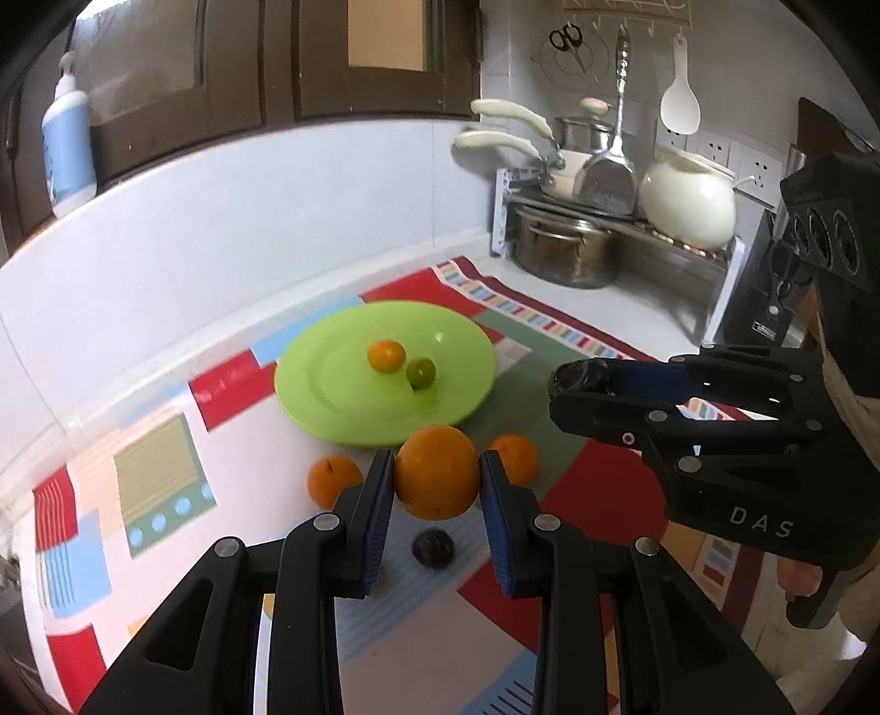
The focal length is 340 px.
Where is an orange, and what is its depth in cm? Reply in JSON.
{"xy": [435, 465], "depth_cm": 10.7}
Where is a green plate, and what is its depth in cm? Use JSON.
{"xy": [328, 388], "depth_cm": 31.1}
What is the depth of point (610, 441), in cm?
11.3
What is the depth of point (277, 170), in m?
0.284
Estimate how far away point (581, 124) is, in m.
0.367
